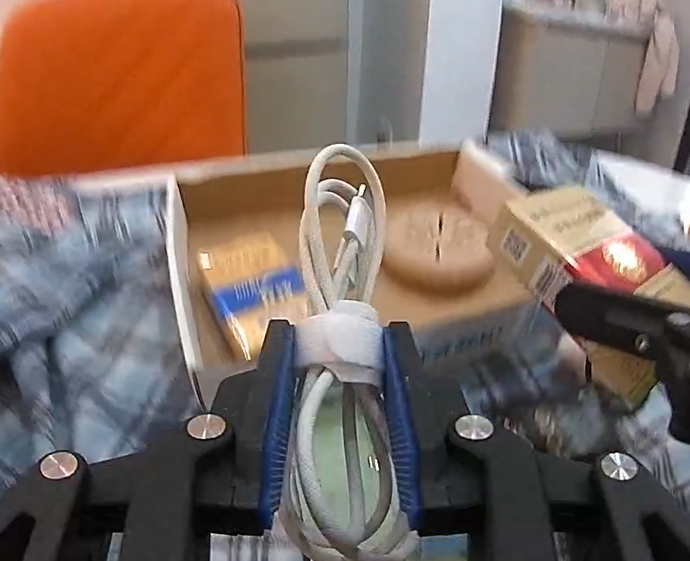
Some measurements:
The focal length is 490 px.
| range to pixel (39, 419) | 7.2 inches |
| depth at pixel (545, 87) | 53.5 inches |
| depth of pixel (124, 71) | 17.8 inches |
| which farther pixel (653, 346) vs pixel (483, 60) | pixel (483, 60) |
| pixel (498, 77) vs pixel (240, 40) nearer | pixel (240, 40) |
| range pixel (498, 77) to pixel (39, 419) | 61.1 inches |
